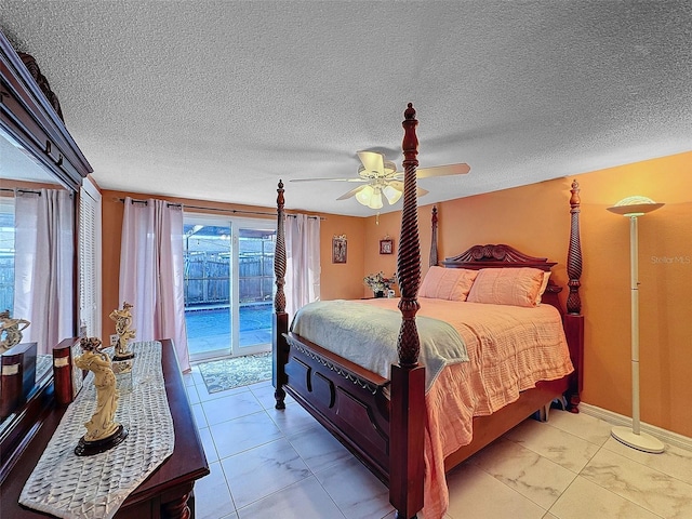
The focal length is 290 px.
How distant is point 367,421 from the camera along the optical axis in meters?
1.75

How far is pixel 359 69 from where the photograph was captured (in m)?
1.23

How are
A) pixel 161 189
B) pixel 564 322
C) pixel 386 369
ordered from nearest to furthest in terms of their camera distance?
1. pixel 386 369
2. pixel 564 322
3. pixel 161 189

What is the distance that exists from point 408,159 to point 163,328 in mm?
3437

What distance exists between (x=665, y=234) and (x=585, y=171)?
77cm

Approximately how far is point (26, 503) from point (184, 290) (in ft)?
11.3

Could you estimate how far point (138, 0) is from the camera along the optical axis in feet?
2.96

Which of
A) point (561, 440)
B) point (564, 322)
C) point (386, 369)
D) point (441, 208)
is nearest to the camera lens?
point (386, 369)

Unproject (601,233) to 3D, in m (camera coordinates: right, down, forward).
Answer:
(2.25, -0.23, 2.56)

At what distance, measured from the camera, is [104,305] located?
10.8ft

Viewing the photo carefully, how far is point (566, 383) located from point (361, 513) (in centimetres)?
219

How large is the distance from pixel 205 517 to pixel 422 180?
9.96ft

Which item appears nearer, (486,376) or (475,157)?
(486,376)

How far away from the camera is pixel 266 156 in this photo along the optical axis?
88.5 inches

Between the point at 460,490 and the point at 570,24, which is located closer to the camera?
the point at 570,24

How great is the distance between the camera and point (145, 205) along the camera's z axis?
11.3 ft

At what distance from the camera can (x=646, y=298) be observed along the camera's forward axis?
231 cm

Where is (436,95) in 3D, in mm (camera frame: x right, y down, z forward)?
(439, -796, 1411)

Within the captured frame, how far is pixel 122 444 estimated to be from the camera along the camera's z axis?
0.88 metres

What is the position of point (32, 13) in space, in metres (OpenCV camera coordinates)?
(-1.01, -0.79, 0.94)

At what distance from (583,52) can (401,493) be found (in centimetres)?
211

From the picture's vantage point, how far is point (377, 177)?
7.24ft

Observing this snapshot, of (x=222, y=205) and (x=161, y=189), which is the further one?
(x=222, y=205)
